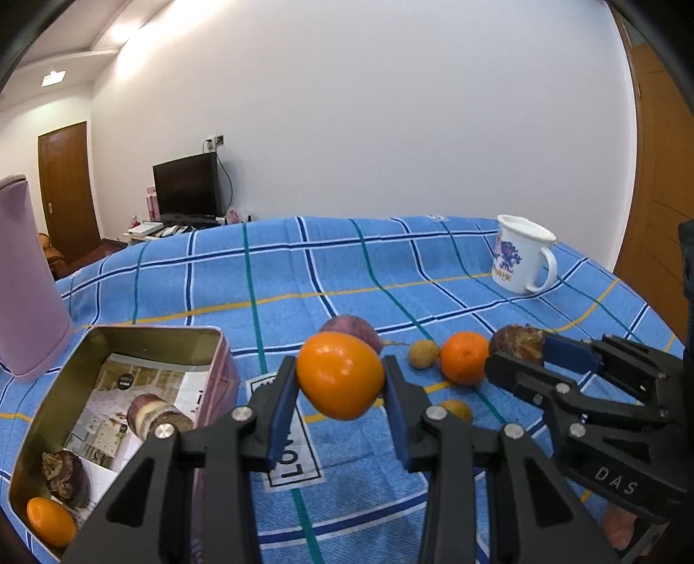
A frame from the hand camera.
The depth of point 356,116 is 1105 mm.
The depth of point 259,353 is 223 mm.
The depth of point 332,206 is 1394 mm.
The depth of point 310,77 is 1057 mm.
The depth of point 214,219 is 1540 mm.
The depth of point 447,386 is 195 mm.
